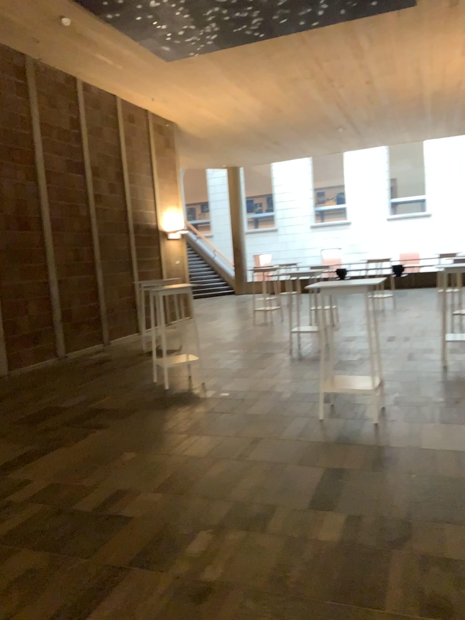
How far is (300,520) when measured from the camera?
2.82 metres

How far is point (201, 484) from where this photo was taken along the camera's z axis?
3.35 meters

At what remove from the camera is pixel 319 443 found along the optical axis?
394 cm

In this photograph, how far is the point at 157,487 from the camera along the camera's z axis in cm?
337

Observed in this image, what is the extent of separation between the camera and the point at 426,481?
3.19 m

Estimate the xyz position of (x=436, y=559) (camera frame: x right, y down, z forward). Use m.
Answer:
(0.94, 1.16, 2.40)

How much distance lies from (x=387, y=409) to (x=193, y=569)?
8.68ft

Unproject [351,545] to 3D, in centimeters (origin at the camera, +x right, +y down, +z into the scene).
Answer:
(58, 117, 255)

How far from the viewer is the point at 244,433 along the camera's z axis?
4262 millimetres

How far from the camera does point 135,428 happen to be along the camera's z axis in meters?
4.57

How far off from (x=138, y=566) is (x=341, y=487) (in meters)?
1.32

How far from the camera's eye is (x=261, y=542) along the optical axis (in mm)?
2633

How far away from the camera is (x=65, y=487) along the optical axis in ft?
11.5

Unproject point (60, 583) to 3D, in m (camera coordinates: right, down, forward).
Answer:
(-0.81, 1.29, 2.43)
